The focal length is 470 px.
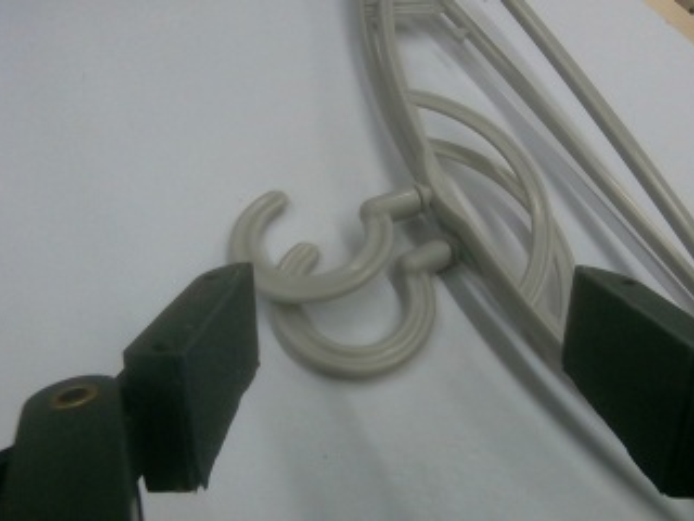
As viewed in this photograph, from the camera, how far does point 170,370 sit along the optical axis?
2.64 inches

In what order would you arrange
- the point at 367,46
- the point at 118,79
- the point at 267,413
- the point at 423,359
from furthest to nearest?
the point at 367,46
the point at 118,79
the point at 423,359
the point at 267,413

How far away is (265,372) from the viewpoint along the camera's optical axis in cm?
17.1

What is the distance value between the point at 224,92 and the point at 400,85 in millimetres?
88

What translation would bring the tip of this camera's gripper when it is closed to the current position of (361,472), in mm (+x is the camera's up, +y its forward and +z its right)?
(-65, 47, -9)

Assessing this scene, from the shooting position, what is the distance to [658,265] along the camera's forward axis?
231 mm

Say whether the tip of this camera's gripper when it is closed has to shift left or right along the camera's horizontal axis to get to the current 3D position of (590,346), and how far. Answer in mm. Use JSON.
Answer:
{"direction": "right", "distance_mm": 34}

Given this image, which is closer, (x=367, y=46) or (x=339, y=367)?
(x=339, y=367)

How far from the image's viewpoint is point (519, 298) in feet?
0.642

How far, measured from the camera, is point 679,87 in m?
0.321

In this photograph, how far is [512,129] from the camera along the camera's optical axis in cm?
26.4

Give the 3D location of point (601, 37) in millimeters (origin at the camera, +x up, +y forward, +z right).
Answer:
(163, 335, 187)

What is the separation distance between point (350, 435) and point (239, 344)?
90 millimetres

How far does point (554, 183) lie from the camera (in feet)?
0.813

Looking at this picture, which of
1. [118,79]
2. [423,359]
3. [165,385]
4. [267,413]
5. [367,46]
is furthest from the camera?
[367,46]

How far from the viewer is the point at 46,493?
5.0cm

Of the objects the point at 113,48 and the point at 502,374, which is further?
the point at 113,48

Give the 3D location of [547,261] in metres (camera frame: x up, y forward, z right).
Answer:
(-0.001, 0.206, 0.089)

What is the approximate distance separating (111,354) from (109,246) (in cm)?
4.4

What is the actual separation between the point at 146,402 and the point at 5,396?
0.390 feet

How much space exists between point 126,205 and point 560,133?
23.2 cm

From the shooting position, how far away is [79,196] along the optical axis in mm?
194

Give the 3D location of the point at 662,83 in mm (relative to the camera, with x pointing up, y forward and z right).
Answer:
(124, 319, 221)

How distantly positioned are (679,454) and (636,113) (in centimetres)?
29.1

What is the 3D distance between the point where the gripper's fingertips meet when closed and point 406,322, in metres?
0.077

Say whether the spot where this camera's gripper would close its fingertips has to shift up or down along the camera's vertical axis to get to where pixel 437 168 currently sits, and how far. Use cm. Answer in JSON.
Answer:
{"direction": "up", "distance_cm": 4.8}

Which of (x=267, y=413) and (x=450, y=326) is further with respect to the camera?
(x=450, y=326)
